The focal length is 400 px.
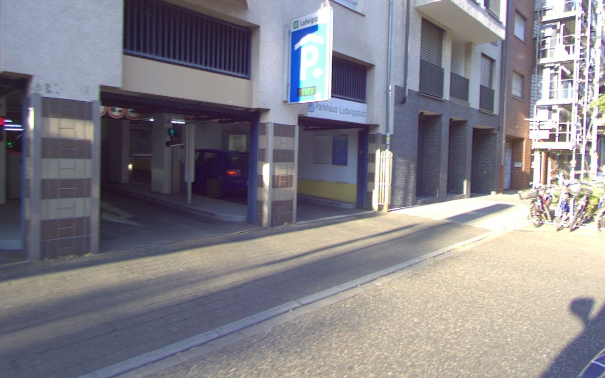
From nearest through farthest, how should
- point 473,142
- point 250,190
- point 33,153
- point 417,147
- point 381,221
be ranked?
point 33,153
point 250,190
point 381,221
point 417,147
point 473,142

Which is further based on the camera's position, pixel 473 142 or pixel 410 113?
pixel 473 142

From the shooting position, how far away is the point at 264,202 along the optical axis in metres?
7.88

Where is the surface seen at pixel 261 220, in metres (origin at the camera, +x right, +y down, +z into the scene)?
(-0.83, 0.60, 7.93)

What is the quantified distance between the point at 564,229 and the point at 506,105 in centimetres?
1044

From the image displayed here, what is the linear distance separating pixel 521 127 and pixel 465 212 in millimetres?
11299

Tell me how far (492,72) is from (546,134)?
6.06 meters

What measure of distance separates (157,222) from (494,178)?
1521 cm

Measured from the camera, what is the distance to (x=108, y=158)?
13.9 metres

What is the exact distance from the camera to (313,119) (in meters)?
9.45

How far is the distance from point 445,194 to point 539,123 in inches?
428

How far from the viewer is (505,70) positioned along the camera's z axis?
17.7 m

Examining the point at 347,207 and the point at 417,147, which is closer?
the point at 347,207

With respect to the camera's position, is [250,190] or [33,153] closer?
[33,153]

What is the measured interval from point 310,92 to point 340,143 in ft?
14.8

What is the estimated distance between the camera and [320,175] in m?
12.4

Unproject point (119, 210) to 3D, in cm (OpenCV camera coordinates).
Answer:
(-416, 47, 888)

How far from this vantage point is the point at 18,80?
4.94 metres

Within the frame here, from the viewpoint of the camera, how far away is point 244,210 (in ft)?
29.1

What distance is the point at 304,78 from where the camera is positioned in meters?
7.48

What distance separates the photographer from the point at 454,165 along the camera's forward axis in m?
15.6

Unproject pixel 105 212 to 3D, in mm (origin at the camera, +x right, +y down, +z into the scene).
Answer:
(-4373, 496, 8657)

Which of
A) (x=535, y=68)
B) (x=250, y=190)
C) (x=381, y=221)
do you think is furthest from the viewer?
(x=535, y=68)
